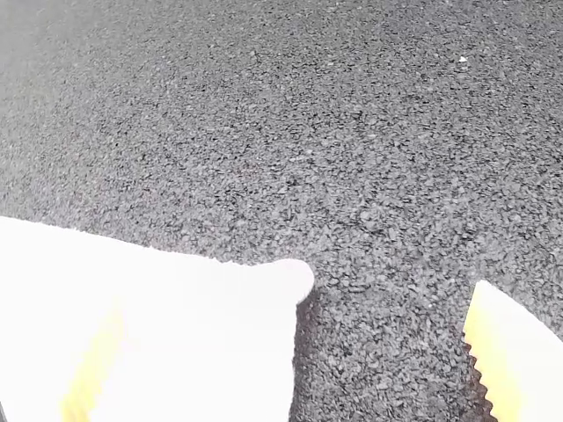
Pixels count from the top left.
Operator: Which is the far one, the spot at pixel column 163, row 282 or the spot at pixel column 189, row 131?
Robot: the spot at pixel column 189, row 131
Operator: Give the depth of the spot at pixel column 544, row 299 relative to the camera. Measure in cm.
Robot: 10.9 centimetres
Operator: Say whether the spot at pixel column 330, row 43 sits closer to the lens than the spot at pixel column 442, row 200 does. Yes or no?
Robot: no
